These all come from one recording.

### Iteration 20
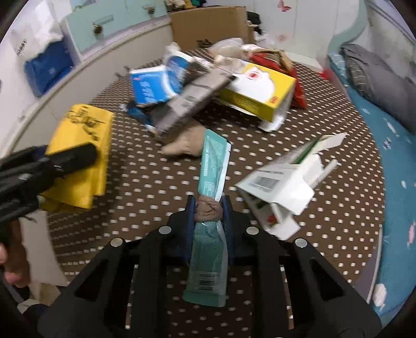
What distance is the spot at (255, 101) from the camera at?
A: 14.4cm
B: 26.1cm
A: 14.4cm
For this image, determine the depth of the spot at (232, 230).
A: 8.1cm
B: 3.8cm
A: 8.1cm
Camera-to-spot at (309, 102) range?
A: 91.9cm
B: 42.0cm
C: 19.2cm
C: 19.2cm
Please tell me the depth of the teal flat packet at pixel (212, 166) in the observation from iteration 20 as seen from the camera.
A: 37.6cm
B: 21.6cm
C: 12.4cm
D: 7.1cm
C: 12.4cm

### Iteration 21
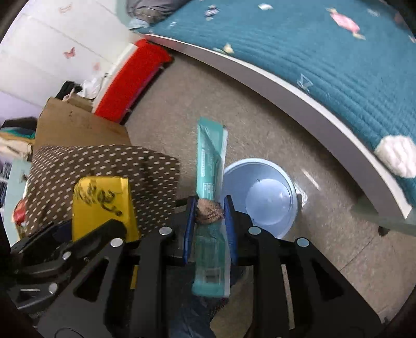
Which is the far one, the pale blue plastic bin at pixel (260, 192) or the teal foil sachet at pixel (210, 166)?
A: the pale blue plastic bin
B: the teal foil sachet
A: the pale blue plastic bin
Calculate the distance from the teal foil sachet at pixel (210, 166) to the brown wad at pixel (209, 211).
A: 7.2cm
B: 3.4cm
B: 3.4cm
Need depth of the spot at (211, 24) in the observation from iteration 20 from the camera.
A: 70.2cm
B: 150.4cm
A: 70.2cm
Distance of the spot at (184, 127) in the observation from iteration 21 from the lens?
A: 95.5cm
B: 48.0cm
A: 95.5cm
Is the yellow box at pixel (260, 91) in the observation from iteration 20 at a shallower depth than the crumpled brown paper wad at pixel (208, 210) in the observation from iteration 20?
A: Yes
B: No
B: No
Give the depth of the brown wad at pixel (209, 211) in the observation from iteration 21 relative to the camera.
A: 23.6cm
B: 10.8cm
B: 10.8cm
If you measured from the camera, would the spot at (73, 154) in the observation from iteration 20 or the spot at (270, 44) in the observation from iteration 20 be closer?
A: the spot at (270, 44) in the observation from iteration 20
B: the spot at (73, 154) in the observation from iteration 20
B: the spot at (73, 154) in the observation from iteration 20
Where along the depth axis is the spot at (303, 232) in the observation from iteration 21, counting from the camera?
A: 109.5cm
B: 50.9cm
B: 50.9cm
